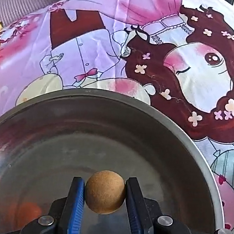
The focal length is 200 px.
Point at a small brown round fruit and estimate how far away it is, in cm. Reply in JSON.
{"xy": [104, 192], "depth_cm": 10.7}
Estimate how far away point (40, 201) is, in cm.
16.8
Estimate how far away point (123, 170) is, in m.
0.164
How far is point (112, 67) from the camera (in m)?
0.208
